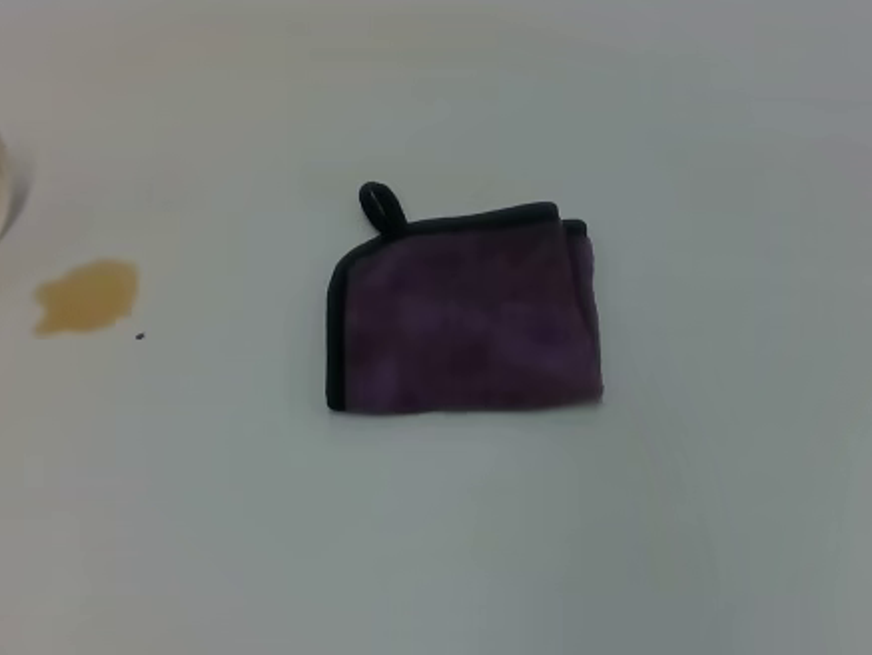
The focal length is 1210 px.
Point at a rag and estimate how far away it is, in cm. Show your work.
Position in the image: (463, 310)
Edges: (328, 298), (595, 298)
Size in the image = 595 - 328 = 267 px
Actual size ≈ 12.9 cm
Depth = focal length × actual size / size in the image = 1210 × 12.9 / 267 = 58.5 cm
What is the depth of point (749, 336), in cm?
58.3
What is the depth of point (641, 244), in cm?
61.4
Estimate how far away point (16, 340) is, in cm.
58.2
